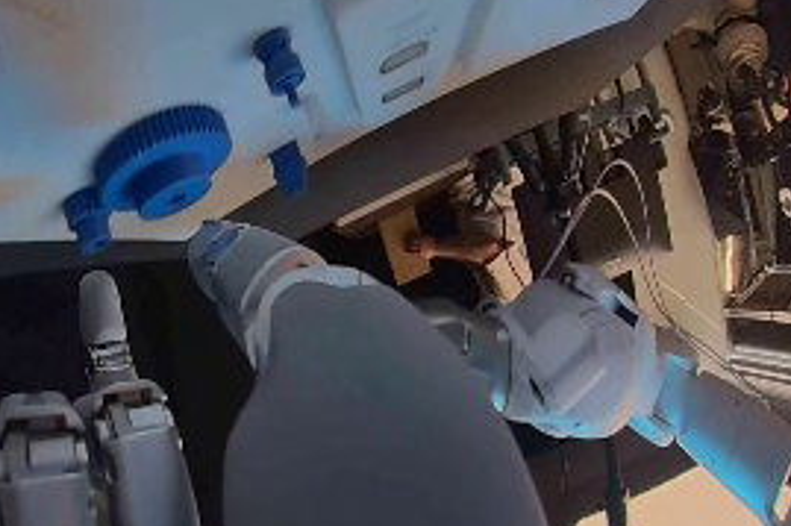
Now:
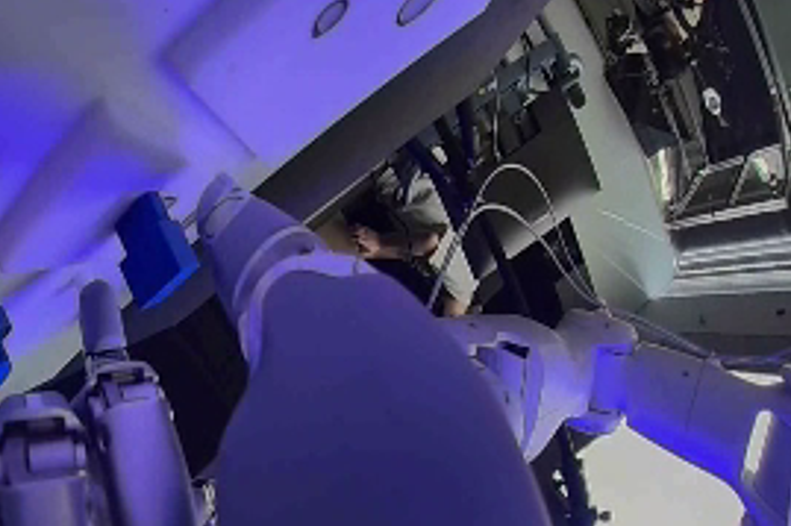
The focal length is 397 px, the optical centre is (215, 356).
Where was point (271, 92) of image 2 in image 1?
out of view
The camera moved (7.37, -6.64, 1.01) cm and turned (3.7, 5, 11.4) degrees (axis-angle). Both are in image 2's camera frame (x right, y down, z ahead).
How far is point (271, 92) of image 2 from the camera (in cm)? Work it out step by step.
In image 1: out of view, so can't triangulate
Estimated depth ≈ 11.8 cm
